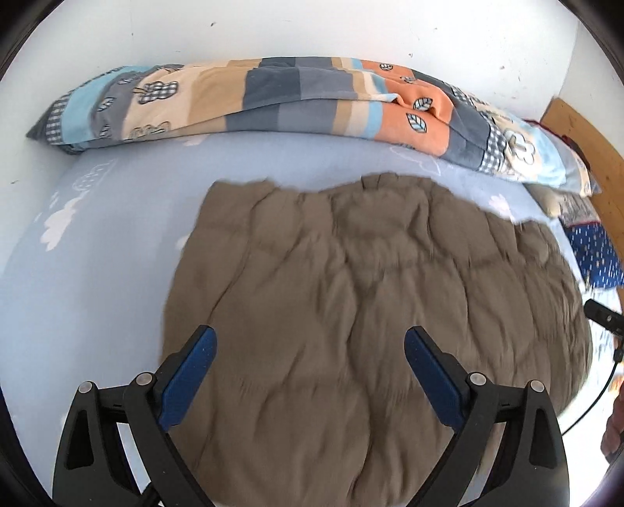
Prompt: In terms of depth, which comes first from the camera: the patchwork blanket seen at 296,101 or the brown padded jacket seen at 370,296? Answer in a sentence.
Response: I'd say the brown padded jacket.

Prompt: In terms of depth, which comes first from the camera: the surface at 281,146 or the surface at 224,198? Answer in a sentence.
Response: I'd say the surface at 224,198.

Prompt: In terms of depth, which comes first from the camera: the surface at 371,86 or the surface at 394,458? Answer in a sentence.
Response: I'd say the surface at 394,458.

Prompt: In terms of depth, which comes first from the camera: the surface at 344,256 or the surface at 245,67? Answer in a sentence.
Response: I'd say the surface at 344,256.

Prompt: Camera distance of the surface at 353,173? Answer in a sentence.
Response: I'd say 39.6 centimeters.

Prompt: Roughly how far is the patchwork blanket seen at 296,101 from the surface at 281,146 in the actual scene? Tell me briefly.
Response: Approximately 9.7 centimeters.

